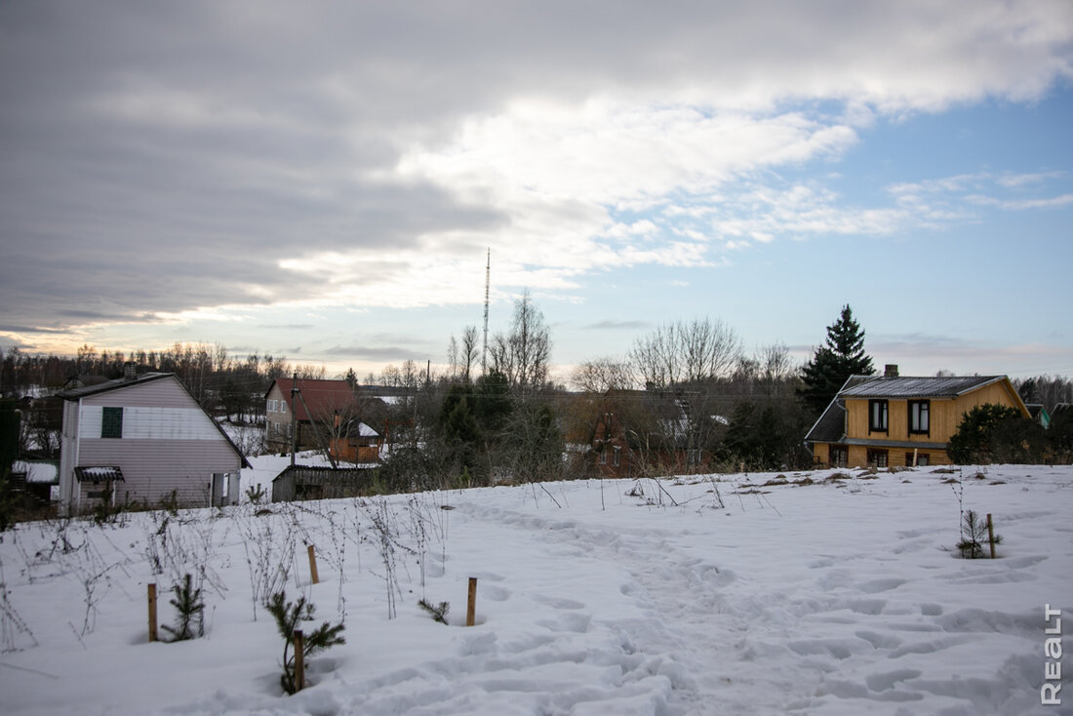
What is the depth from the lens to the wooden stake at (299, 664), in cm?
358.2
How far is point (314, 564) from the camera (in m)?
5.72
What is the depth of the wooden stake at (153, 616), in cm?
427.3
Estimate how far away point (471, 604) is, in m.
4.70
